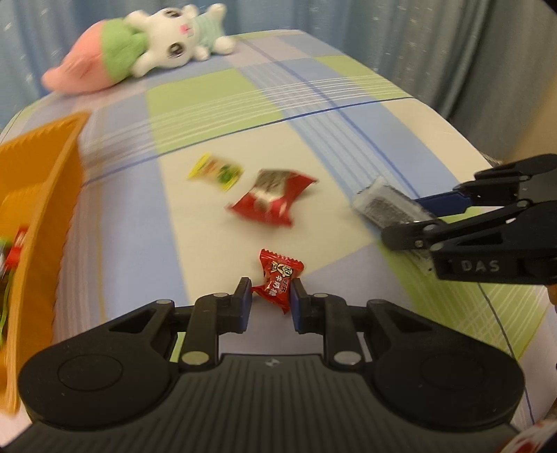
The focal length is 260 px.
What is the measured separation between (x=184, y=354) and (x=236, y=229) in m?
0.142

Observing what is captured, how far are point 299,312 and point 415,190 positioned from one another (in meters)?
0.192

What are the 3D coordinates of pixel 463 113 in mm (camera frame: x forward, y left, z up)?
(897, -898, 503)

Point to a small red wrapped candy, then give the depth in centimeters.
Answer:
(279, 275), 16.0 centimeters

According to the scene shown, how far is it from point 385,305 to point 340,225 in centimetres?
11.9

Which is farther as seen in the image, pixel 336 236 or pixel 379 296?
pixel 336 236

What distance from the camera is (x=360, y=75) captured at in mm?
368

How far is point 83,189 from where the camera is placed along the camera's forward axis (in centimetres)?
22.2

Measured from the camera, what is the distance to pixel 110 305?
160mm

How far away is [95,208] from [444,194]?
1.007ft

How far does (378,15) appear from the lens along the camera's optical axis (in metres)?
0.569

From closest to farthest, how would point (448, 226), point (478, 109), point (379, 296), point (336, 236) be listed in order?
point (448, 226) → point (379, 296) → point (336, 236) → point (478, 109)

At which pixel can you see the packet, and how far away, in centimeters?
(383, 202), 19.2 centimeters

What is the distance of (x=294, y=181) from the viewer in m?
0.197

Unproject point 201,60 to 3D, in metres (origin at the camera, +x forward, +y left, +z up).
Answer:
(0.396, 0.129, 0.290)

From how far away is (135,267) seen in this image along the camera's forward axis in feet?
0.586

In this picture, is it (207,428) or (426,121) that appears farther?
(426,121)

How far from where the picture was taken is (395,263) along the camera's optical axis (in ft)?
0.602

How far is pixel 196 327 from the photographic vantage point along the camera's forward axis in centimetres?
7.6
